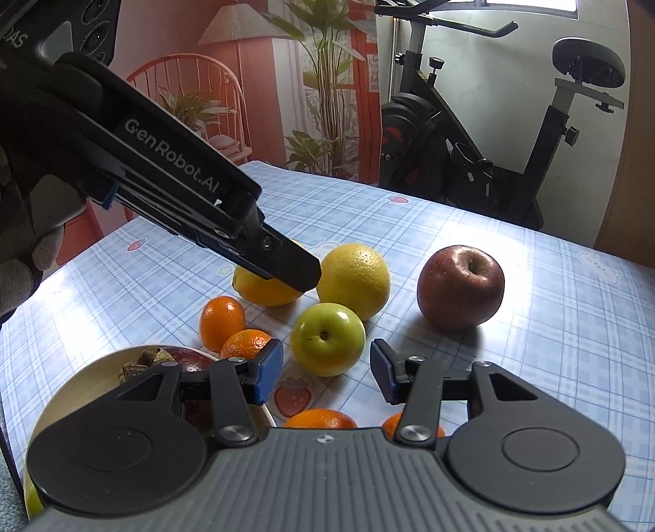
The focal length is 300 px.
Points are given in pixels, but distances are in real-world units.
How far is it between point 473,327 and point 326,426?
0.13 metres

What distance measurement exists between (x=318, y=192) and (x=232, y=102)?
0.58m

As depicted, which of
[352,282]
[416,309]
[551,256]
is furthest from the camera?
[551,256]

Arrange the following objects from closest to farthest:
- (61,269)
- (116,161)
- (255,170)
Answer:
(116,161) < (61,269) < (255,170)

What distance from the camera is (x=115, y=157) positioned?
0.07m

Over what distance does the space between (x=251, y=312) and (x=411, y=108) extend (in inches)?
41.46

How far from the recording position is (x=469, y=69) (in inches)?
38.15

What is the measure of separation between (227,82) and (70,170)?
862mm

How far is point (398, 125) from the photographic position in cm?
107.8

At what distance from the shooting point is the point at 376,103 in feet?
3.30

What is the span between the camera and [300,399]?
18.7 cm

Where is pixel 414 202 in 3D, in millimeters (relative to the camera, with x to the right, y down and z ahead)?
(123, -93, 397)

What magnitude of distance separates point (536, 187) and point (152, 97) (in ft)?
3.64

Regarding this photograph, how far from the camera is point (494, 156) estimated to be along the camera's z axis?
3.473ft

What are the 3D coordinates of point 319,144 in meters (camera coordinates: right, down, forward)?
(-0.011, -0.439, 1.002)

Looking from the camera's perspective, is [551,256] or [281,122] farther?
[281,122]

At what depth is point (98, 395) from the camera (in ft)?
0.56

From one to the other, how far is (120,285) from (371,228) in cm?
29.8

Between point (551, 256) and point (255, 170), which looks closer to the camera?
point (551, 256)

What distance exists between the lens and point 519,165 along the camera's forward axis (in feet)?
3.22

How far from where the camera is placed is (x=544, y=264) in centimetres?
26.9

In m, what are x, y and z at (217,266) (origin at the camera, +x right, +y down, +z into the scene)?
(-0.111, -0.006, 0.312)

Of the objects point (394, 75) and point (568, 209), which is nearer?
point (568, 209)
